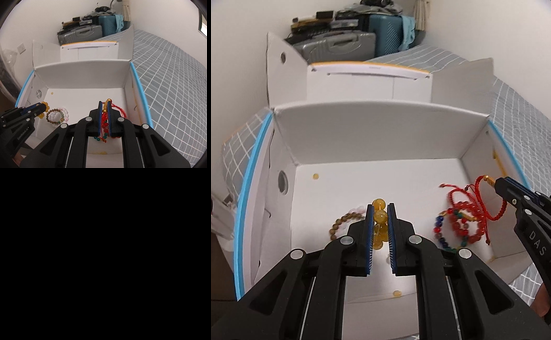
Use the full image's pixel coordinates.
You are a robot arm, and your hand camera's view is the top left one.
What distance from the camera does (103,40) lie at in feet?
2.25

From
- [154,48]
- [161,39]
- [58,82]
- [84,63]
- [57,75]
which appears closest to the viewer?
[84,63]

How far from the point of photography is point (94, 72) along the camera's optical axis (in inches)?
9.28

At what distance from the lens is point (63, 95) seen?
27.2 cm

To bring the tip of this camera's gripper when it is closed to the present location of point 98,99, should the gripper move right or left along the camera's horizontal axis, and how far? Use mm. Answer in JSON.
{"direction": "left", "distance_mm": 26}

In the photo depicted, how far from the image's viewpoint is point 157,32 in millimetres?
710

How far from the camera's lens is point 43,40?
0.55m

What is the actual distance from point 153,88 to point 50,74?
1.316 ft

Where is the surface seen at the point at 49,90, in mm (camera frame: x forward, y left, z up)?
(286, 245, -26)

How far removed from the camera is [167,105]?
0.770ft

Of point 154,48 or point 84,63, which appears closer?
point 84,63

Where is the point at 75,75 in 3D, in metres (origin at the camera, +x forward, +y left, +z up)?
(0.242, 0.098, 0.027)

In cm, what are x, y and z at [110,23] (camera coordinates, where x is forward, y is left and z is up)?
(72.6, -5.0, 70.1)

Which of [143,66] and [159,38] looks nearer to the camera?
[143,66]

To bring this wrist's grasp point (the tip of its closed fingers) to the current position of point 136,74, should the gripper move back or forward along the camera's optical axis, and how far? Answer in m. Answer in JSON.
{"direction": "forward", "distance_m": 0.045}

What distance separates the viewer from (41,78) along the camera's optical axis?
0.24m

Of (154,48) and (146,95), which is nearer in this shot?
(146,95)

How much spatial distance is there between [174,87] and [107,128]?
378 mm

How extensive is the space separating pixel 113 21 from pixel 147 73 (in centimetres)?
80.1

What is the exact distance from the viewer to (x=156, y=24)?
64.2cm

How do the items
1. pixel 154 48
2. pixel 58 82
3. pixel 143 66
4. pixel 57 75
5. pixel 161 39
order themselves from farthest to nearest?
pixel 161 39
pixel 154 48
pixel 143 66
pixel 58 82
pixel 57 75

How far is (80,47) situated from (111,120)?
1.412 feet

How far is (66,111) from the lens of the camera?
0.761 feet

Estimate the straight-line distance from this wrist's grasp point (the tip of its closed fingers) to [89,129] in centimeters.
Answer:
6.6

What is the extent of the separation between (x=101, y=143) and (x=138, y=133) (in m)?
0.17

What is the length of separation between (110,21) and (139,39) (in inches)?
15.34

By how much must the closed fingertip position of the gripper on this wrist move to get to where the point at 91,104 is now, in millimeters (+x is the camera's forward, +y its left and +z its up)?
(124, 47, -28)
